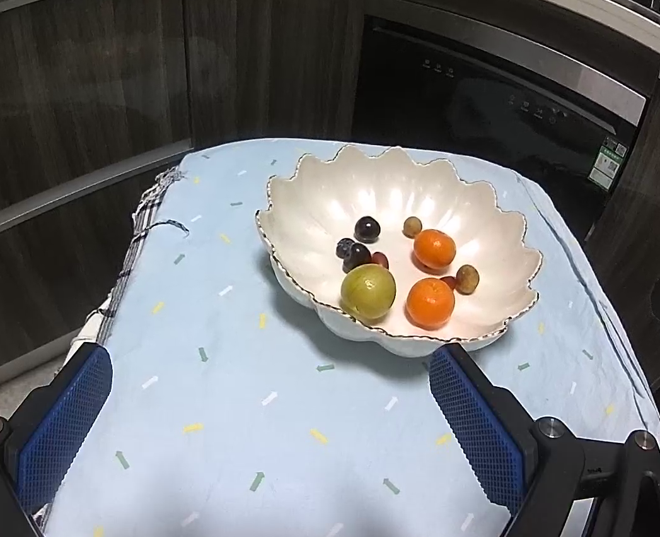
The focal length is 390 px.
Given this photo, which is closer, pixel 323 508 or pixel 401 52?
pixel 323 508

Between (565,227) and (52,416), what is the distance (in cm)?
59.7

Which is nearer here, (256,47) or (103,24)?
(103,24)

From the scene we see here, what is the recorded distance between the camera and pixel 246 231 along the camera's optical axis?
41.7 cm

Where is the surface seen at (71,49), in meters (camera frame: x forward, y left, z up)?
(0.391, 0.356, 0.309)

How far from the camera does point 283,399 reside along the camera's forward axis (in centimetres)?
28.9

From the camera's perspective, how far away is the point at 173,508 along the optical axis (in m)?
0.21

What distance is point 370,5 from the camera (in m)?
0.67

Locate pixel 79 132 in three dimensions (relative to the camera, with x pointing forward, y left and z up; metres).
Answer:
(0.481, 0.385, 0.210)

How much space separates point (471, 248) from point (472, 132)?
0.36 m

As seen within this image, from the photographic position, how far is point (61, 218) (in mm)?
538

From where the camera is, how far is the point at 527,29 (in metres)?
0.49

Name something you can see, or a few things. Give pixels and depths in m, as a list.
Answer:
- table [250, 413]: 0.276 m
- bowl [401, 198]: 0.459 m

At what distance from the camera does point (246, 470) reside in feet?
0.80

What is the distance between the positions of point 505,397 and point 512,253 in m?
0.33

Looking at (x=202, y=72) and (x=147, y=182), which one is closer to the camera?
(x=202, y=72)

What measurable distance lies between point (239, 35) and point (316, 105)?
0.919ft

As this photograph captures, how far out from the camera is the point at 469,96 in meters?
0.64
